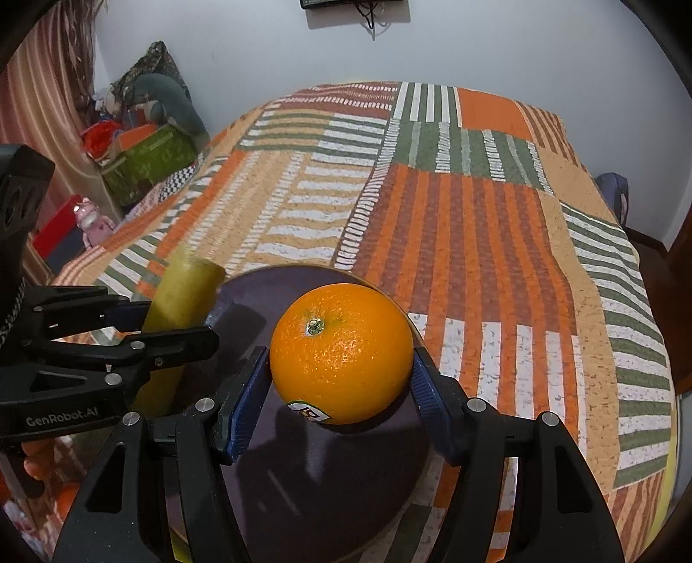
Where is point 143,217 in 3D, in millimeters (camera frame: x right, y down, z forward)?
(-336, -120, 361)

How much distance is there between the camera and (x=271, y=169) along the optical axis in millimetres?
292

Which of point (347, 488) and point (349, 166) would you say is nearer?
point (347, 488)

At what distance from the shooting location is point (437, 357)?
140mm

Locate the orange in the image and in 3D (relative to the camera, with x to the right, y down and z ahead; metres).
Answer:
(342, 353), at (0.001, 0.023, 0.092)

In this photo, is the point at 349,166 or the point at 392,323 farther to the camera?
the point at 349,166

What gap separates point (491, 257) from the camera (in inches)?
7.16

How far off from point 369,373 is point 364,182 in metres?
0.218

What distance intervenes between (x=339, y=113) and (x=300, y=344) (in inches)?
14.10

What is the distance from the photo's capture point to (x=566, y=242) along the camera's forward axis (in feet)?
0.606

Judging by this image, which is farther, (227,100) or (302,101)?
(227,100)

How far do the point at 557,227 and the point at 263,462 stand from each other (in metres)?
0.310

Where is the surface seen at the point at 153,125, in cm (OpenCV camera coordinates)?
(-96.9, -84.7, 96.2)

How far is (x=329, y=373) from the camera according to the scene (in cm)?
9.0

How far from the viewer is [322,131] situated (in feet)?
1.026

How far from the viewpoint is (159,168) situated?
3.465 ft

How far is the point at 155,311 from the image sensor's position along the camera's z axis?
0.120 m

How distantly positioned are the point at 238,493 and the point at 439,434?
111 millimetres
